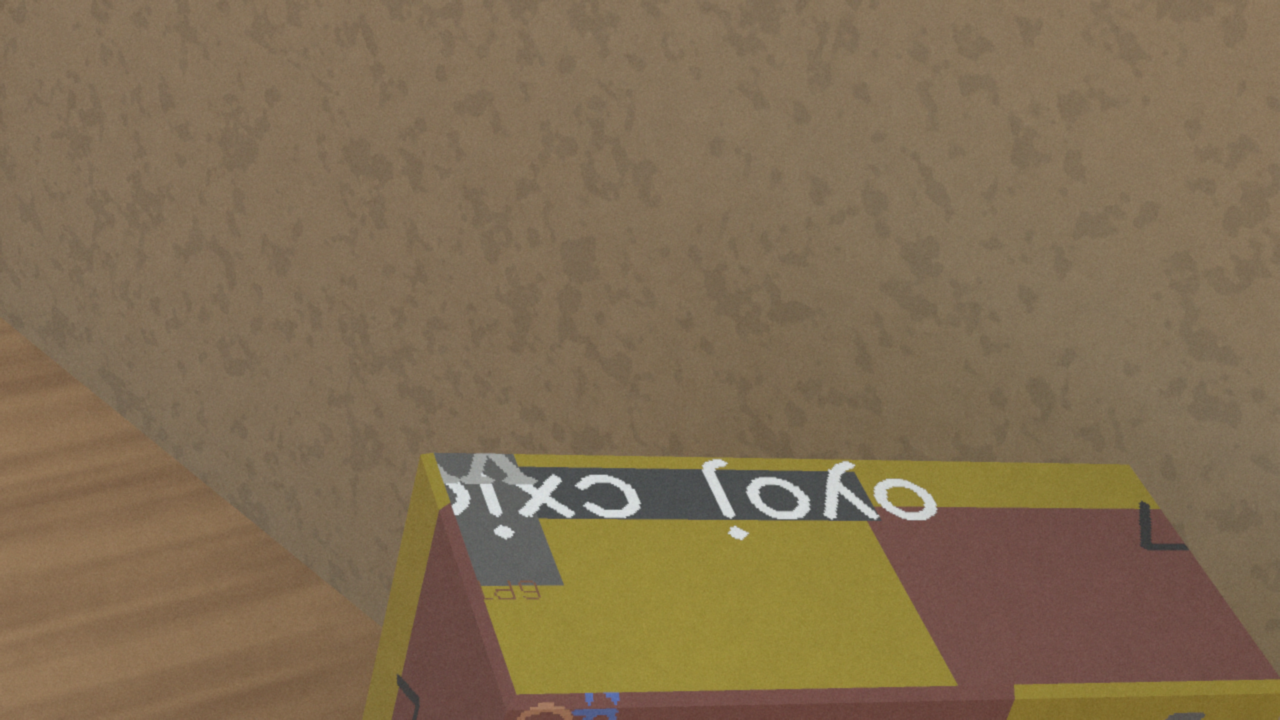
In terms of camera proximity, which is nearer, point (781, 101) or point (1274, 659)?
point (1274, 659)

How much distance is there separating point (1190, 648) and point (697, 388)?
0.085m

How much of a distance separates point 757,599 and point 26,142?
0.188 meters

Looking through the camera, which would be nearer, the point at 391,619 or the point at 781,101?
the point at 391,619

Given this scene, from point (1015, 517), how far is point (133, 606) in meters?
0.145

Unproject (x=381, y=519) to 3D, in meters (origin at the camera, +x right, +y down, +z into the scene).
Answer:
(-0.034, 0.021, 0.316)

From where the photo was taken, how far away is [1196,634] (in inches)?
7.93

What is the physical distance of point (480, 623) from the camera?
0.599 feet

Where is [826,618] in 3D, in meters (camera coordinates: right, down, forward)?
(0.015, 0.020, 0.192)

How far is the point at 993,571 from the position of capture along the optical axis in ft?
0.664

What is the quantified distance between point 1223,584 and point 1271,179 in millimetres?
41

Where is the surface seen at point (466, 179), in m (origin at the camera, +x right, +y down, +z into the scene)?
(-0.021, -0.021, 0.288)

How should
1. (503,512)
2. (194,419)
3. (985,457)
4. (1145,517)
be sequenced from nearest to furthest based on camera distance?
1. (503,512)
2. (1145,517)
3. (985,457)
4. (194,419)

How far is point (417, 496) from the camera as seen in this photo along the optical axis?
0.200 meters

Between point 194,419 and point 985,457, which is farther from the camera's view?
point 194,419

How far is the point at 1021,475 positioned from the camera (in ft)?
0.708

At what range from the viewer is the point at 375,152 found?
0.974 feet

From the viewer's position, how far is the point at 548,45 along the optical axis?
0.273 metres

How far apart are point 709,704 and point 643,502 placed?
0.077ft

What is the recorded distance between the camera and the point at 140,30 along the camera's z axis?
1.052 feet

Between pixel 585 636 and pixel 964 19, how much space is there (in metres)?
0.083

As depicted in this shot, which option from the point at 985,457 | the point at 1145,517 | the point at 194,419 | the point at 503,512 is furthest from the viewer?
the point at 194,419

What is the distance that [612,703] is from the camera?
17.8cm
